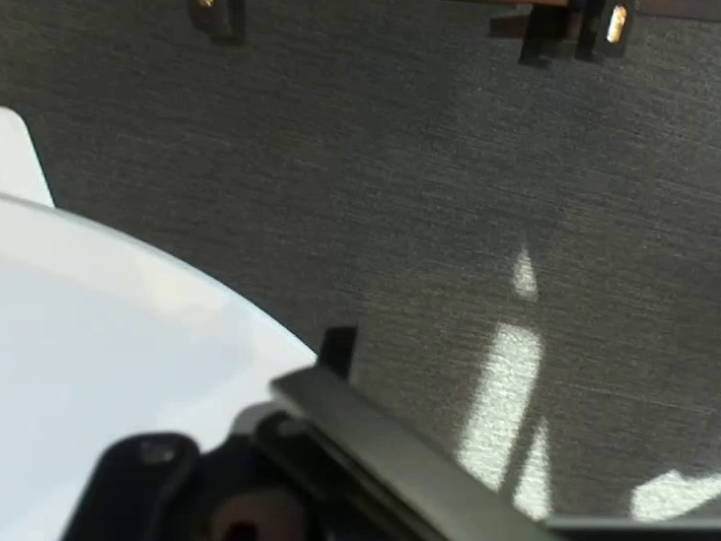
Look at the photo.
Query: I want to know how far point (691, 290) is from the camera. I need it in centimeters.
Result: 142.3 centimeters
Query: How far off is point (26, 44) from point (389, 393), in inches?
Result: 34.0 inches
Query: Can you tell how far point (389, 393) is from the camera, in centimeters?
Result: 144.4 centimeters
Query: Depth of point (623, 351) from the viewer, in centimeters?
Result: 145.3 centimeters
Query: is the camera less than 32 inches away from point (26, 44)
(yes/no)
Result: No
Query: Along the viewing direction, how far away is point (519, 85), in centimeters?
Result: 127.7 centimeters
